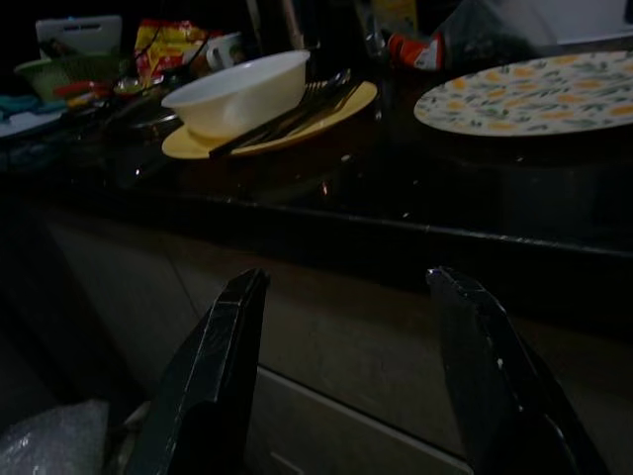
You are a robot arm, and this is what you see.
1. Please report the distance between the lens and the bowl located at 242,92. Measure in centimetres.
Its depth is about 34.7 cm.
2. Can you tell if the surface at 575,348 is closer to the camera than the surface at 248,285?
no
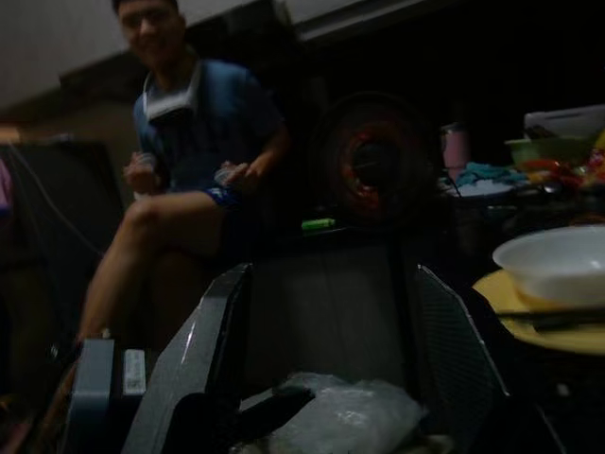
3. Please report the distance between the lens and the person located at 189,161. Measure in centimetres.
Its depth is about 118.5 cm.
4. Can you tell if the surface at 354,410 is closer to the camera than the surface at 256,83?
yes
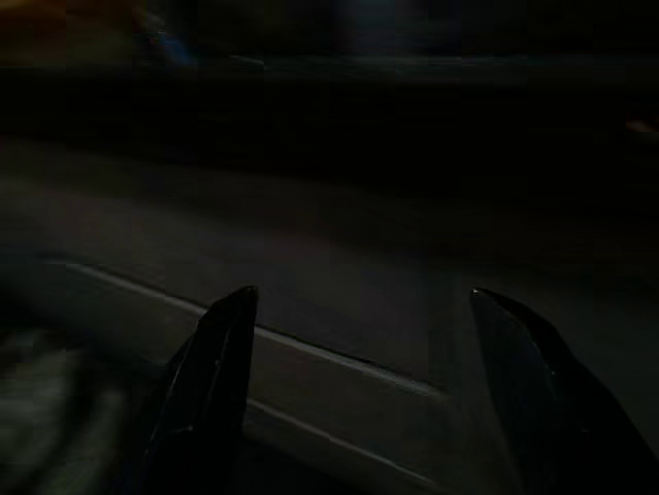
5. Please report the distance between the lens and the surface at 507,309. Measure in centimetres.
Its depth is about 9.3 cm.
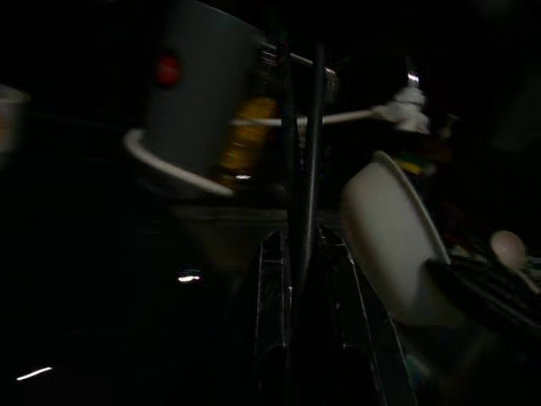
6. Please report the distance between the lens and the rod located at 315,161. Measure in centimetres.
Its depth is about 10.5 cm.
